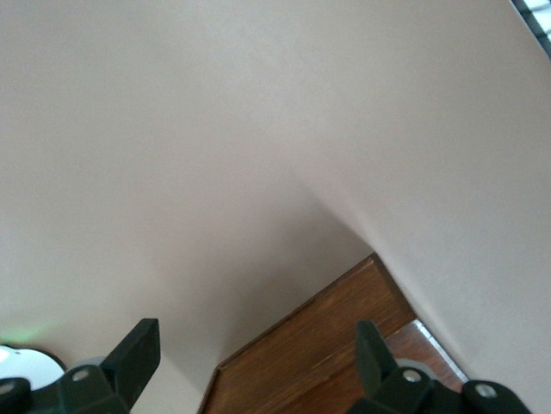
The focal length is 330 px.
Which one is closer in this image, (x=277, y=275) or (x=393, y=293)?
(x=393, y=293)

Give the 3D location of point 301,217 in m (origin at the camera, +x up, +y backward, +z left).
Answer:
(-0.011, -0.531, -0.037)

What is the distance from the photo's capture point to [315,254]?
0.540 meters

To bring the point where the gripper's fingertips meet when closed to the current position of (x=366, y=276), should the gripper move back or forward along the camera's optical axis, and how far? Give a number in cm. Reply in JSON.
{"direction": "forward", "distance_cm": 31.7}

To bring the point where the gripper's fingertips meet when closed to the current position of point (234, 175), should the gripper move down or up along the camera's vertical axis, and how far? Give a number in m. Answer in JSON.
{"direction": "up", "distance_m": 0.118}

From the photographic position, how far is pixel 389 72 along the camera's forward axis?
482mm

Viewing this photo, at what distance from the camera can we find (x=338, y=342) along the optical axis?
38.3cm

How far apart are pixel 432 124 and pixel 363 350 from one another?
443mm

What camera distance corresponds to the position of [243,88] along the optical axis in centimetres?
50.3

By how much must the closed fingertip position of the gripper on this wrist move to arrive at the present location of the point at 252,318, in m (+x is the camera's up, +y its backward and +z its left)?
(-0.122, -0.405, 0.033)

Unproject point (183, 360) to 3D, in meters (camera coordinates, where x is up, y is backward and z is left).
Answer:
(-0.269, -0.596, 0.169)

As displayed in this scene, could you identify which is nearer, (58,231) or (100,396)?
(100,396)

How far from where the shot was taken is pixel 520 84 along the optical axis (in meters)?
0.471

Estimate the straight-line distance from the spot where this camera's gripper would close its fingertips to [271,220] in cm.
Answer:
37.5

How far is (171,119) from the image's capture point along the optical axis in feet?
1.705

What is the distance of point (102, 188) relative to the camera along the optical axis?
54.9 centimetres

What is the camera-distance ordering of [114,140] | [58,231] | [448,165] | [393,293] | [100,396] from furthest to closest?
[58,231], [114,140], [448,165], [393,293], [100,396]

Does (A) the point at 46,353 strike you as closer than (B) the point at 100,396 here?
No

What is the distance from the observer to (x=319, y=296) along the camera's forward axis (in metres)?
0.536

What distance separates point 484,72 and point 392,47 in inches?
5.34

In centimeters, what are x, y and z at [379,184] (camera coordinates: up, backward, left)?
(4.1, -51.2, -15.5)

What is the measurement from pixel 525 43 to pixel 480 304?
15.34 inches

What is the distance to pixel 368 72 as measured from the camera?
0.485 meters

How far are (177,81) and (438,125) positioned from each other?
1.305 feet

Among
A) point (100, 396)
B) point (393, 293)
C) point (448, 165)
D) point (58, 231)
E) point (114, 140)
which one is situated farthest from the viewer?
point (58, 231)

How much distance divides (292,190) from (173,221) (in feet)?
0.664

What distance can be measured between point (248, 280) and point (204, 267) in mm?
77
